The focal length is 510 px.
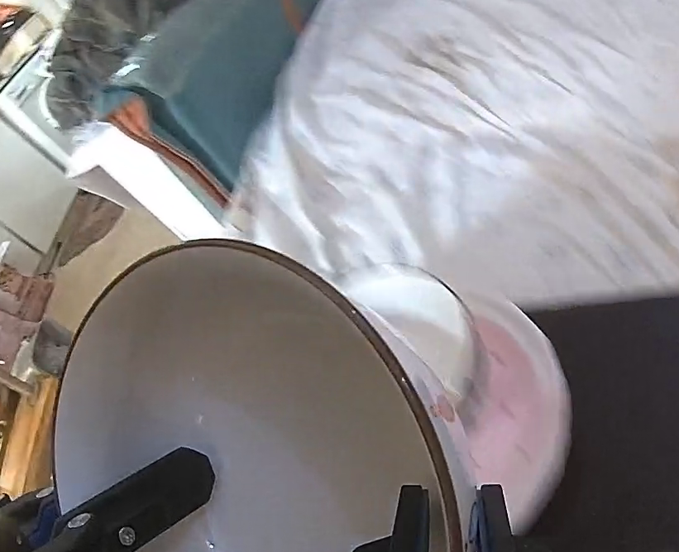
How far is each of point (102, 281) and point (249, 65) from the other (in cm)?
143.9

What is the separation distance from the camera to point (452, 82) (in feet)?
1.906

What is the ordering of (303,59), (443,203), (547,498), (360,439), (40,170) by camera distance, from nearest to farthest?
(360,439) < (547,498) < (443,203) < (303,59) < (40,170)

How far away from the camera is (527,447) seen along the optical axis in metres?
0.276

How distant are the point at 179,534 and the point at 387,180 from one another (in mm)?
438

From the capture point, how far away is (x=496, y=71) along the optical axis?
56.3 centimetres

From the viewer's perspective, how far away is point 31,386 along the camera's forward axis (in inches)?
55.72

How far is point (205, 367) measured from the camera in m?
0.145

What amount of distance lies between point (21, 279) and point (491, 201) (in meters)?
2.328

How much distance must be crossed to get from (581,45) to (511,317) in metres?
0.411

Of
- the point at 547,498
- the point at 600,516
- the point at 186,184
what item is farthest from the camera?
the point at 186,184

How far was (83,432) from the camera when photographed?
0.138 meters

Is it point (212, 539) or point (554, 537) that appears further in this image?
point (554, 537)

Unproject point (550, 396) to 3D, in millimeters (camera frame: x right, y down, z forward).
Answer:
(125, 70, 279)

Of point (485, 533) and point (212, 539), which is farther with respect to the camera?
point (212, 539)

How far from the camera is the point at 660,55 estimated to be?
0.459 meters

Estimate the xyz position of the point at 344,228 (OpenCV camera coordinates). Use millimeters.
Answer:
(4, -48, 523)

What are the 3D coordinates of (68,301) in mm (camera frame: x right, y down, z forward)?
(-1193, 55, 2004)

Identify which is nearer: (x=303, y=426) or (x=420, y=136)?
(x=303, y=426)

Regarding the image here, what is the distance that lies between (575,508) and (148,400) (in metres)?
0.260

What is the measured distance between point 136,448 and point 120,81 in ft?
1.683

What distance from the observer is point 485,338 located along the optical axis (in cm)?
33.8

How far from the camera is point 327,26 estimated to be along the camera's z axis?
879 mm
